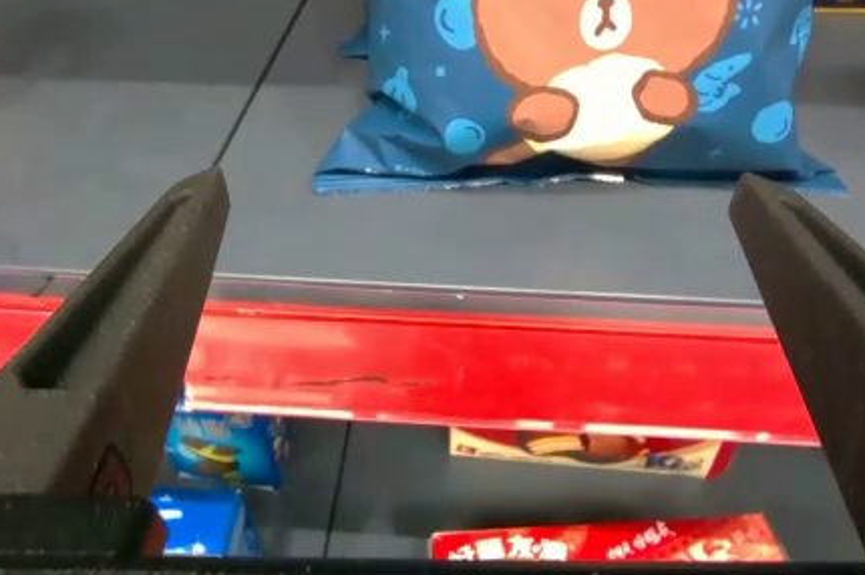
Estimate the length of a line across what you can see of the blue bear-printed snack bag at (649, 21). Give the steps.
True size ~ 16.5 cm
Endpoints: (371, 21), (811, 21)
Size in the image = 811 - 371 = 440 px
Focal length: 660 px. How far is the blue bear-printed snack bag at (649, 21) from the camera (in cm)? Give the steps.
Distance = focal length * true size / size in the image = 660 * 16.5 / 440 = 24.8 cm
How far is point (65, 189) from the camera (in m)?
0.270
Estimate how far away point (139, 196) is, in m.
0.267
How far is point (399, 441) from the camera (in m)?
0.646
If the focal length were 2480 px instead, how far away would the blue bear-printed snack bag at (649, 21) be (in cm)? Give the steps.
Distance = focal length * true size / size in the image = 2480 * 16.5 / 440 = 93.0 cm
